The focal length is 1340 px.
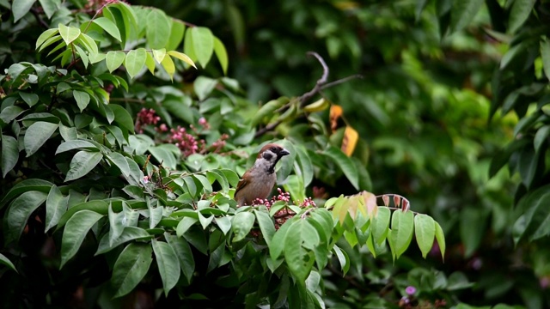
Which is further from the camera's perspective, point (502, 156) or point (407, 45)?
point (407, 45)

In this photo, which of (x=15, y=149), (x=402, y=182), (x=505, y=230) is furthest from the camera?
(x=402, y=182)

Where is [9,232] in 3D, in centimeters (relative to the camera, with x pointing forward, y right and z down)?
(543, -108, 32)

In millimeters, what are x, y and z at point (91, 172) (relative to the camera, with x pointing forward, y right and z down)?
(6113, -839, 81)

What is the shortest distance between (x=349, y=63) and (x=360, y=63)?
21.4 inches

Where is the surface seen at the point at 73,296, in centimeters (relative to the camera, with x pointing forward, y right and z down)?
(801, -121, 85)

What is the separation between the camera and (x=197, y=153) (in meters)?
7.78

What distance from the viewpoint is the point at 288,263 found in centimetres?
490

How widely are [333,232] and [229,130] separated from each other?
2966 millimetres

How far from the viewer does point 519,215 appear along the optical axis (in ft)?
26.3

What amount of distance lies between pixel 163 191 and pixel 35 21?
229 centimetres

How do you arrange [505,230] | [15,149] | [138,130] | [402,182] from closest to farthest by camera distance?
[15,149] → [138,130] → [505,230] → [402,182]

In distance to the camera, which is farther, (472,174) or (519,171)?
(472,174)

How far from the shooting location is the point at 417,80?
13.3 m

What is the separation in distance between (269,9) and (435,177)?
8.06 feet

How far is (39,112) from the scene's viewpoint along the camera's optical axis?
613 cm

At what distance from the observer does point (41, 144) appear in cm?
564

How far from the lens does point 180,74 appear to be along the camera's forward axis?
9562 millimetres

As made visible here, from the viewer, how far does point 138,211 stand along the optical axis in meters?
5.51

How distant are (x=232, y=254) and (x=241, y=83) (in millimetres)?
6537

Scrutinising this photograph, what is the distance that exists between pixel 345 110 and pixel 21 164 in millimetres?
5690

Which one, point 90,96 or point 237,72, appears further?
point 237,72

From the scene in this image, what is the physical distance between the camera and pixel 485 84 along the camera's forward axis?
1424 cm
